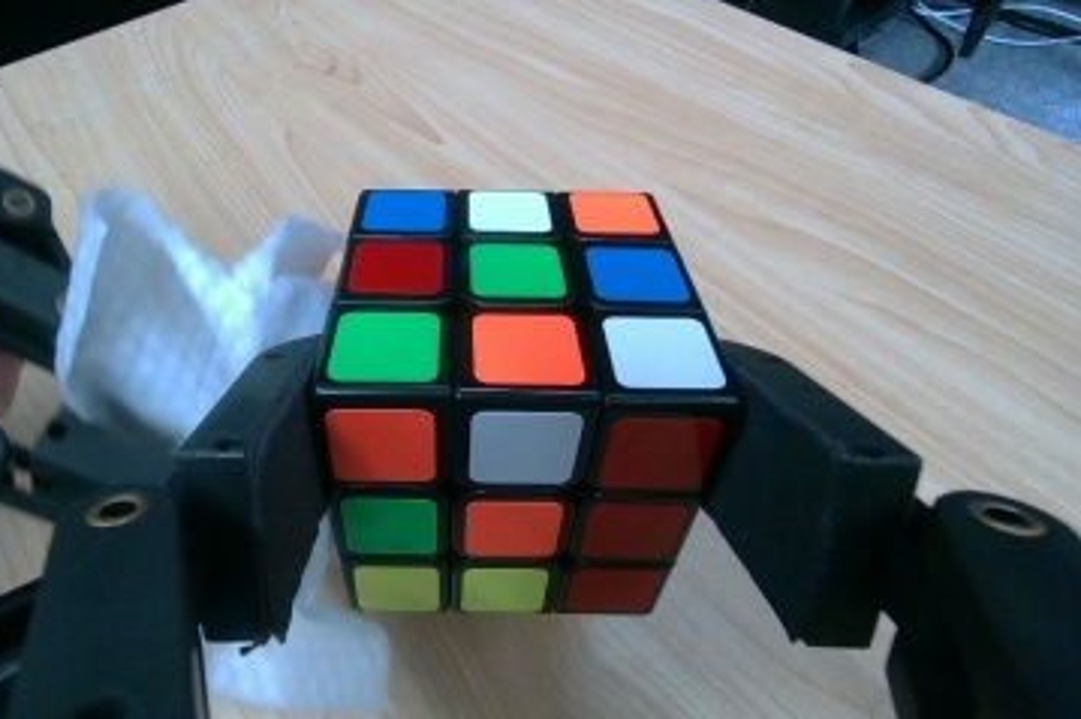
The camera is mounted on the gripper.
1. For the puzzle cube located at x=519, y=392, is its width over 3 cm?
yes
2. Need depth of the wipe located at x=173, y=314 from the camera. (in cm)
about 10.5 cm
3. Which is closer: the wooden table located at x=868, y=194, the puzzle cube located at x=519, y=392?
the puzzle cube
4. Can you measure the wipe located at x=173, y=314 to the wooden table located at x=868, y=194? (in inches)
about 10.6 in
